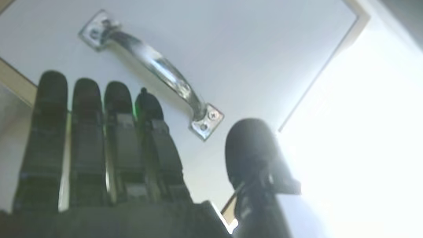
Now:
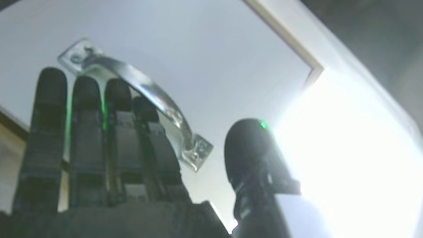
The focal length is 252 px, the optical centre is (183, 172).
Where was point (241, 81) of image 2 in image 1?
[278, 27]
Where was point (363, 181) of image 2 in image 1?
[396, 154]
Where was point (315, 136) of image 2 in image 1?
[348, 103]
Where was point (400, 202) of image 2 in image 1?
out of view
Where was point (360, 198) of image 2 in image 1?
[392, 172]
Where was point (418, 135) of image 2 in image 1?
out of view
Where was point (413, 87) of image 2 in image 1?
out of view
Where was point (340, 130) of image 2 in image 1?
[375, 98]
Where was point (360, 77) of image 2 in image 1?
[400, 39]
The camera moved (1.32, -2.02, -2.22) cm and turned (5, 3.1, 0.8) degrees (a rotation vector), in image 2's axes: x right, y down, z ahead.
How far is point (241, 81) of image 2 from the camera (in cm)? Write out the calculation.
In image 1: (278, 27)
Lens distortion: too large to triangulate
Depth ≈ 27.9 cm
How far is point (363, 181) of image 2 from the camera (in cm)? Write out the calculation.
In image 1: (396, 154)
Lens distortion: too large to triangulate
Depth ≈ 56.7 cm
